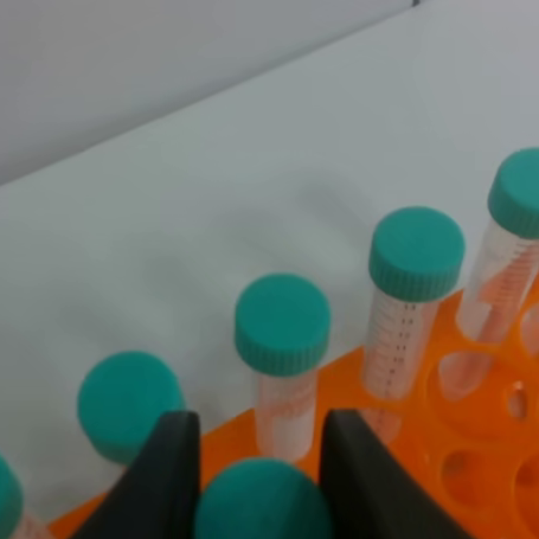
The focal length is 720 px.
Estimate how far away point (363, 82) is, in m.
0.404
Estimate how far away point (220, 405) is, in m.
0.287
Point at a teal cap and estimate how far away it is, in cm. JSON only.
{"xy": [418, 242], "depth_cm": 15.6}
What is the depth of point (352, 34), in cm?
43.4
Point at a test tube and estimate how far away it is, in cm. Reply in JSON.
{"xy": [281, 308], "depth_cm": 14.9}
